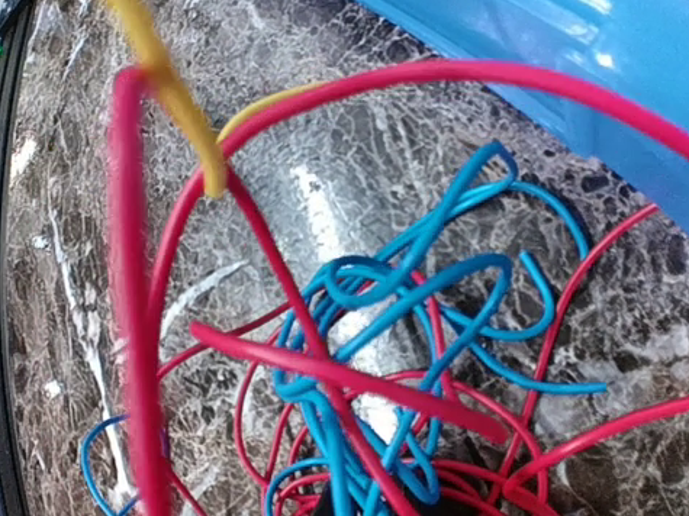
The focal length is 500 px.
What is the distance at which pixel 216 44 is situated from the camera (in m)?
0.166

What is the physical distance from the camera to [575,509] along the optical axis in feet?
0.271

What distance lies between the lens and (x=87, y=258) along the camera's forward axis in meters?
0.186

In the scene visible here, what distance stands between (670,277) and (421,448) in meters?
0.059

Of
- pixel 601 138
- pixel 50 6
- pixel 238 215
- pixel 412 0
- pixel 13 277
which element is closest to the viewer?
pixel 601 138

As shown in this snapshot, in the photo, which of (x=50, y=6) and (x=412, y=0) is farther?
(x=50, y=6)

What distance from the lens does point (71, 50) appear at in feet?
0.809

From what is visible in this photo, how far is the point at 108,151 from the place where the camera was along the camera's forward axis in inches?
7.60

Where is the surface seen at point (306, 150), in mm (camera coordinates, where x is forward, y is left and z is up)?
(133, 10, 29)

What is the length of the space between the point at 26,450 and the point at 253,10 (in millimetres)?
224

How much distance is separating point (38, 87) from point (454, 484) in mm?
319

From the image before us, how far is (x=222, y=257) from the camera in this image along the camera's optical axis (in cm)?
14.3

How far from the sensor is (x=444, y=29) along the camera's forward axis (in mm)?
80

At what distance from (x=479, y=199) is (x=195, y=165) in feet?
0.319

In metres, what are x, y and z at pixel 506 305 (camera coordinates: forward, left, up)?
(0.098, -0.033, -0.010)

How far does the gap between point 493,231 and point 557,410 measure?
0.131 feet

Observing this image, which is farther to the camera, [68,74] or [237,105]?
[68,74]

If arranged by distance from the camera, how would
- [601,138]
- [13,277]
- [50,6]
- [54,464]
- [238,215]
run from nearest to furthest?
[601,138]
[238,215]
[54,464]
[13,277]
[50,6]

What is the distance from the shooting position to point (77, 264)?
0.626 ft

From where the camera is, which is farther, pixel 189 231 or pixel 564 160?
pixel 189 231

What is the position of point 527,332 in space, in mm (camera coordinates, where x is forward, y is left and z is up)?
(93, -36, -15)

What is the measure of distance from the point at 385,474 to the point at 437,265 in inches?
1.91

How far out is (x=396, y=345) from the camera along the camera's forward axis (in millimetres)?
110
